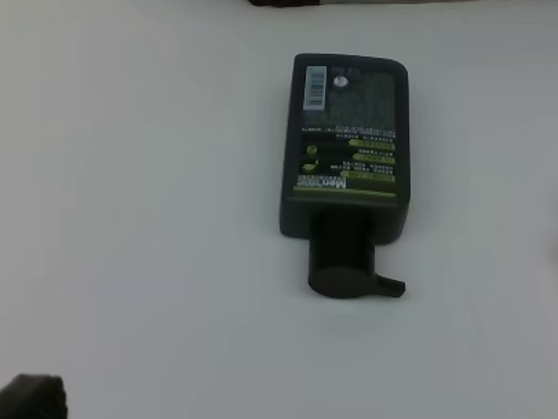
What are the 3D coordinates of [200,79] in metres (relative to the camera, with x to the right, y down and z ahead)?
(-0.046, -0.076, 0.489)

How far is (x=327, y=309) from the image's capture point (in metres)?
0.408

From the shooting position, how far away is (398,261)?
16.75 inches

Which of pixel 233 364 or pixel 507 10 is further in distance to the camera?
pixel 507 10

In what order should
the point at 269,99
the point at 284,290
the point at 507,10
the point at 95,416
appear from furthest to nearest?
the point at 507,10 → the point at 269,99 → the point at 284,290 → the point at 95,416

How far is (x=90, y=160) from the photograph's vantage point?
0.452m

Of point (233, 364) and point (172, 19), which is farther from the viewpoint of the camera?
point (172, 19)

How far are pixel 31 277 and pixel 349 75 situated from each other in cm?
19.3

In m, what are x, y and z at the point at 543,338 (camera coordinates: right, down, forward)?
(0.128, 0.062, 0.404)

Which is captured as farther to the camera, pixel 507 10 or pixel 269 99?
pixel 507 10

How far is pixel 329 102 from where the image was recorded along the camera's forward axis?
0.437 m

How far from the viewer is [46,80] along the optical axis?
1.581ft

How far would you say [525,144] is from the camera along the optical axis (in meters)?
0.472

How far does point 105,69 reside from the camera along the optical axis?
0.489 m

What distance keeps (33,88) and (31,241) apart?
10.2 centimetres

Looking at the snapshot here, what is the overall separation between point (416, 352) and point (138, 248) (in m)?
0.147

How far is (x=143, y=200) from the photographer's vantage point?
0.440 m

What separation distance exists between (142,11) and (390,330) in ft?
0.832

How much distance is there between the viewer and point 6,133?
46.0 centimetres

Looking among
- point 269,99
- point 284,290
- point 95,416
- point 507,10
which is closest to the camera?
point 95,416

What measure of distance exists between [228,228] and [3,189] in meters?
0.118

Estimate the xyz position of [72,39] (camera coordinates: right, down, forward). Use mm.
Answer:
(-123, -101, 501)

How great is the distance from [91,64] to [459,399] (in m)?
0.279
